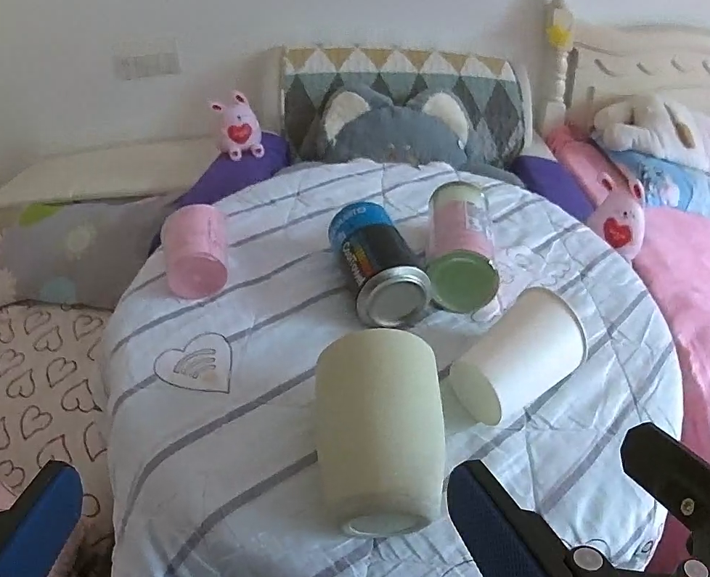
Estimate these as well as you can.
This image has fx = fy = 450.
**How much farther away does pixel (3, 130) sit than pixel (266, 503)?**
about 118.9cm

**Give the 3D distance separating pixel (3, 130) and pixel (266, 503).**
about 207.3cm

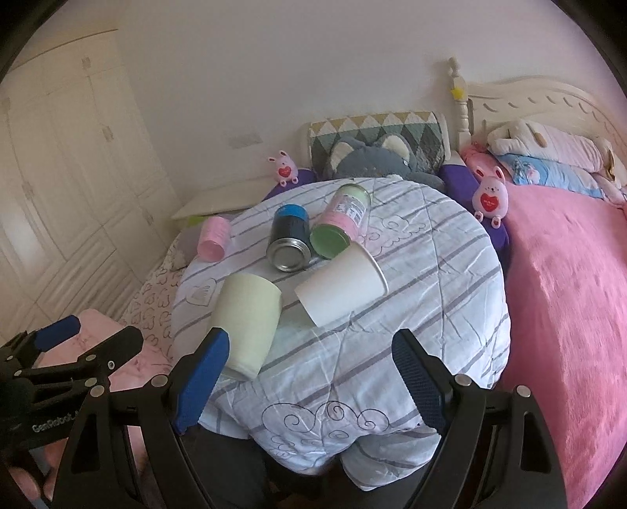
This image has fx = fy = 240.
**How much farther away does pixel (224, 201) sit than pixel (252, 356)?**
about 127.2cm

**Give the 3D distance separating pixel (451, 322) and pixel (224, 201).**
about 154.9cm

